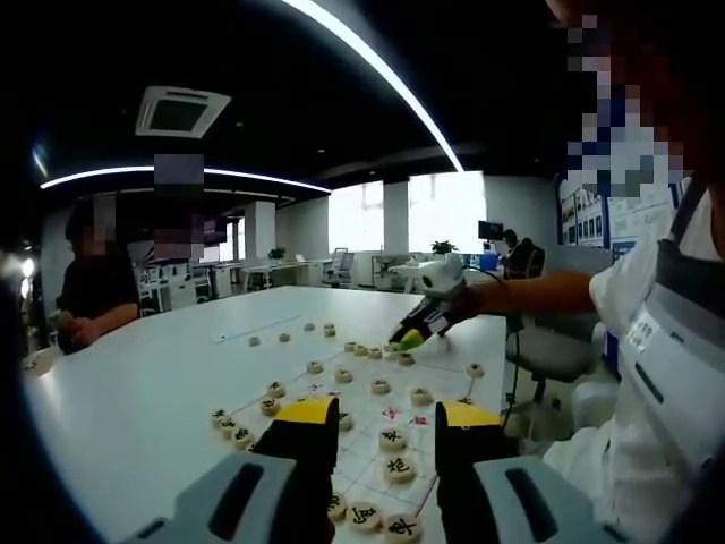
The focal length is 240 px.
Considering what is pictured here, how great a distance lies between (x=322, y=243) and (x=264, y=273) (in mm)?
2357

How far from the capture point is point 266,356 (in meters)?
0.414

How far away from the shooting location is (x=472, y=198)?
162.51 inches

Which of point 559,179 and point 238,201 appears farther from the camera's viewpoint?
point 238,201

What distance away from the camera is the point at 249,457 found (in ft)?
0.178

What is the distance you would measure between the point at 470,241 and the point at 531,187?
1.694 m

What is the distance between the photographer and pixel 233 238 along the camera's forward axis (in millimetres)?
5827

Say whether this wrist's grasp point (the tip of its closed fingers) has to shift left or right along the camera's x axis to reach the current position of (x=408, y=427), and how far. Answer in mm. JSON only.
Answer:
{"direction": "right", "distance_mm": 35}

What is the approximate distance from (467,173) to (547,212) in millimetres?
1755

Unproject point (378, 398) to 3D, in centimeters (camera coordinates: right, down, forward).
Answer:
(0.0, 14.2, 29.4)

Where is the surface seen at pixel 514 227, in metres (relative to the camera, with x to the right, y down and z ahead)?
(2.526, -1.178, 3.821)

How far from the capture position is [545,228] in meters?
3.522

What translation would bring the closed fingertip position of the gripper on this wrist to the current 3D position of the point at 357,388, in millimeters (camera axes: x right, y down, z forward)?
(-28, 88, 196)

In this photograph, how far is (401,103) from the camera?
2.335m

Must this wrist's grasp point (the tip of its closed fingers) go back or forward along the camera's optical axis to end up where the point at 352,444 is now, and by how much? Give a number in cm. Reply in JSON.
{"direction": "forward", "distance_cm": 8.3}

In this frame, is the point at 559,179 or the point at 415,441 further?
the point at 559,179

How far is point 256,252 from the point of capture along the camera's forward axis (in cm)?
582.8

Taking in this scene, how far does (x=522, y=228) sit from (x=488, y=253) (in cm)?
232.8

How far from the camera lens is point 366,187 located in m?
5.346

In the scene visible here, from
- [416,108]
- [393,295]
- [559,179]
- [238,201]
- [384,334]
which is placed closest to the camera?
[384,334]

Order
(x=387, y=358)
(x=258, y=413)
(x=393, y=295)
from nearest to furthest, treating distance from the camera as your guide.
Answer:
(x=258, y=413), (x=387, y=358), (x=393, y=295)

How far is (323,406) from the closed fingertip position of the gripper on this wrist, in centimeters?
3.7

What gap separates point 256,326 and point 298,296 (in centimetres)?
43.8

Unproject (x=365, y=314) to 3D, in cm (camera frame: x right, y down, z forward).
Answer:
(-4.1, 7.1, 71.2)

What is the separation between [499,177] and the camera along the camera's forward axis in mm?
3828

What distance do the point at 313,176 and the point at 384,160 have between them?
1.785 m

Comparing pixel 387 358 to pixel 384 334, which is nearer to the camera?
pixel 387 358
